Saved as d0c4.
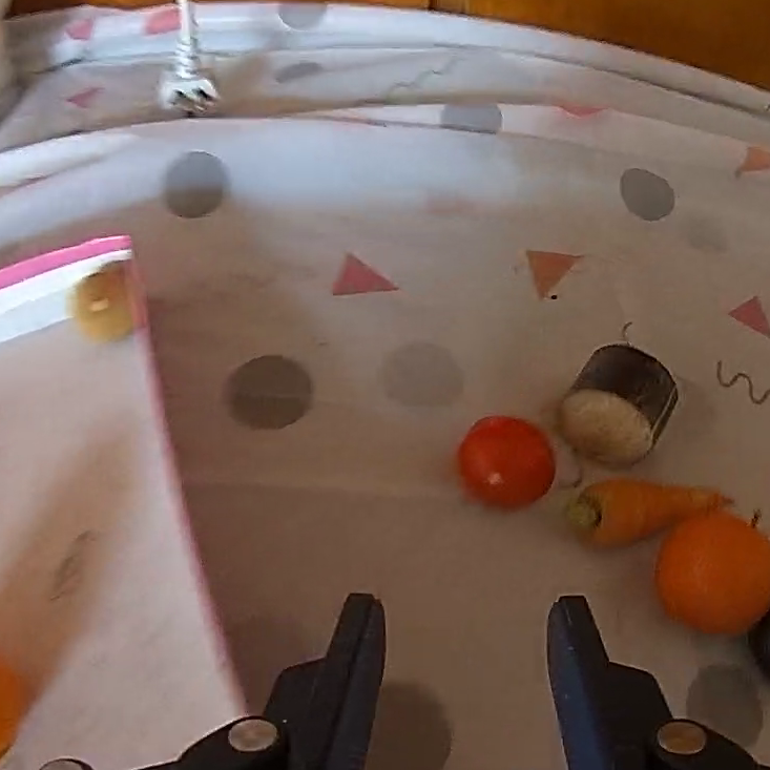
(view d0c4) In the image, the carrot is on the right.
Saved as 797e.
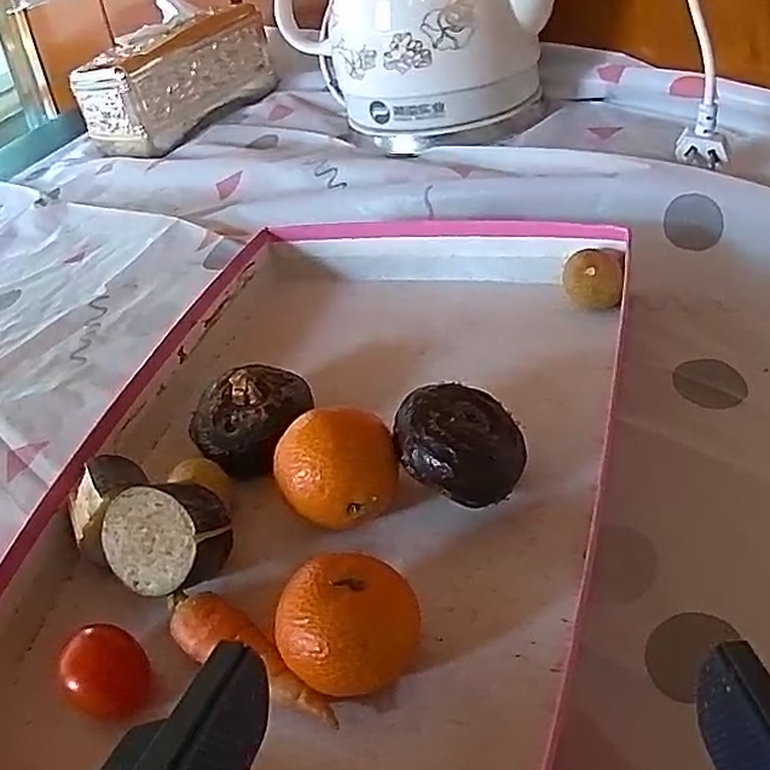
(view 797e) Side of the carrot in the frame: left.
